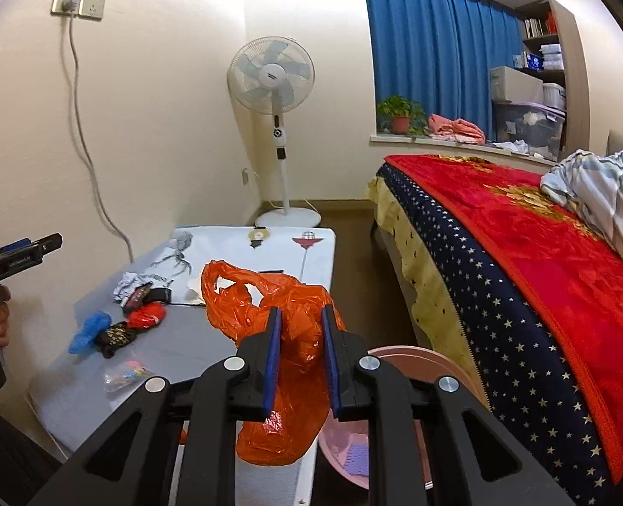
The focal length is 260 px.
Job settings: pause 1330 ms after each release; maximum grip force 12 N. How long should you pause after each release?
I should pause for 1330 ms after each release.
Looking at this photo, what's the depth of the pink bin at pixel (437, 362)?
37.0 cm.
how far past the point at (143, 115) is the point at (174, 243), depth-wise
I'd say 17.1 cm.
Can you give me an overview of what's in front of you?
I'm in a bedroom, with a low table holding a few small items on the left and a bed with a red and star-patterned cover on the right. My gripper is around a crumpled plastic bag, and a tub sits on the floor between the table and the bed. A standing fan, a blue curtain and some shelves are in the background.
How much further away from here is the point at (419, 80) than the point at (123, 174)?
Roughly 128.0 cm farther from the camera.
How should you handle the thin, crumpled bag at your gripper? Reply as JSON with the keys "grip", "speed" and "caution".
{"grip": "close fully on a gathered fold", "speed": "slow", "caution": "avoid tearing the thin plastic or snagging it on the table edge"}
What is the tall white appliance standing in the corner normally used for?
Blowing air to cool the room.
